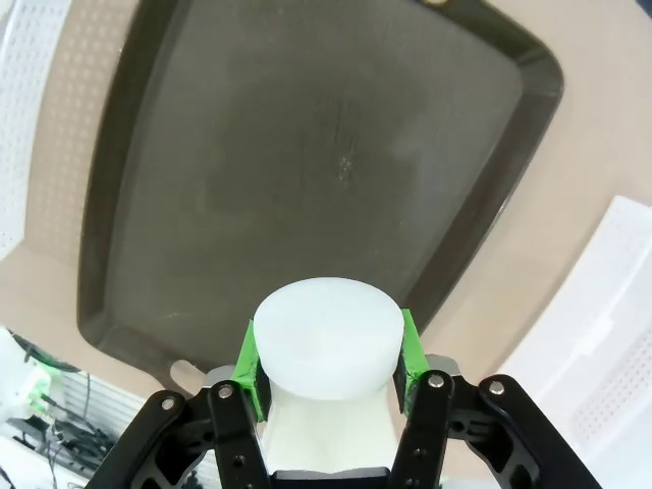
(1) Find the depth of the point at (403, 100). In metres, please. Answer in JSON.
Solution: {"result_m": 0.235}
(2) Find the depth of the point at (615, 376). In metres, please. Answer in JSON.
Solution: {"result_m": 0.356}
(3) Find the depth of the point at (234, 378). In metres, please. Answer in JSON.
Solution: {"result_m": 0.111}
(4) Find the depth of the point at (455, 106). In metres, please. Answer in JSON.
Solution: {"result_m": 0.236}
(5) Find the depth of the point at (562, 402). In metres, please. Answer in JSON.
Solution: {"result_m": 0.396}
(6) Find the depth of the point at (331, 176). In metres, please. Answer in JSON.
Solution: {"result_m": 0.260}
